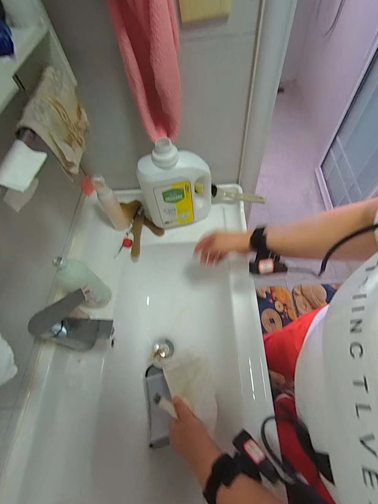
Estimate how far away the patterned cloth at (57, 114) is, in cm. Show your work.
Edges: (49, 66), (76, 175)
Physical size ≈ 20.6 cm
Size in the image = √((76 - 49)² + (175 - 66)²) = 112 px
Focal length ≈ 240 px
Distance from the camera = focal length × physical size / size in the image = 240 × 20.6 / 112 = 44.1 cm
